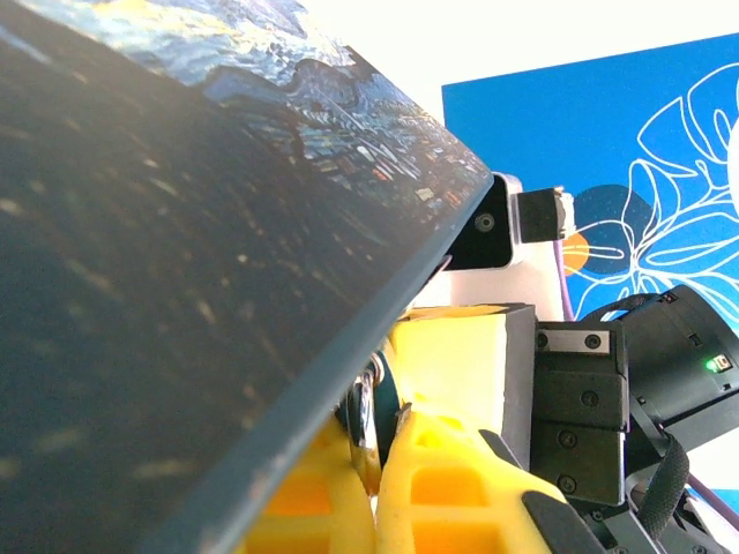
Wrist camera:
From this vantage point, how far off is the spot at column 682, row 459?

It's 0.216 metres away.

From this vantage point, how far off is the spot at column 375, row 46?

It's 0.600 metres away.

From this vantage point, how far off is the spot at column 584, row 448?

It's 0.157 metres away.

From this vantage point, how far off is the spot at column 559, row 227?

It's 0.195 metres away.

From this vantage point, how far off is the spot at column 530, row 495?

It's 0.062 metres away.

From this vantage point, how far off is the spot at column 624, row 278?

It's 0.565 metres away.

